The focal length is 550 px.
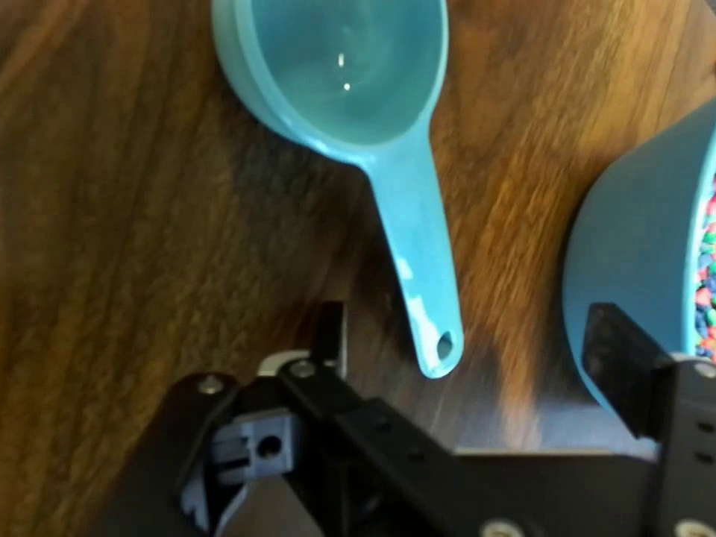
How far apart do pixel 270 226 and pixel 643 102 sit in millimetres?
205

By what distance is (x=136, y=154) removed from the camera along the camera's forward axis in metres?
0.133

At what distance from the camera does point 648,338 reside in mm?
135

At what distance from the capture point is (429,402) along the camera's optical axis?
0.625ft

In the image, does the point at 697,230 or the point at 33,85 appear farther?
the point at 697,230

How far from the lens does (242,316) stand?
0.150 m

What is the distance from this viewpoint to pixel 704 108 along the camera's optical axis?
0.193 meters

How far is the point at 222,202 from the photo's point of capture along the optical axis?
0.146 metres

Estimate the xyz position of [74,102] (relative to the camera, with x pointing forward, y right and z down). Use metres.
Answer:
(0.125, -0.064, -0.038)

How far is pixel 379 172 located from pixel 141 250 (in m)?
0.062

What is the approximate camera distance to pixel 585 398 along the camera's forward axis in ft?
0.798

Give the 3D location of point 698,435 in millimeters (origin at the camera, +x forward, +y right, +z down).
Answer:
(90, 56, 28)

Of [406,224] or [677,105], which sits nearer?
[406,224]

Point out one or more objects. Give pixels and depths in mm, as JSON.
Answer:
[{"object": "blue bowl", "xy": [626, 246], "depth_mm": 190}, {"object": "blue ladle", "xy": [400, 170], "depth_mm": 146}]

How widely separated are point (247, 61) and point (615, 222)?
146mm

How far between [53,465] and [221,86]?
100mm

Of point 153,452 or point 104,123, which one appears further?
point 104,123

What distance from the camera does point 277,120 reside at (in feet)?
0.418
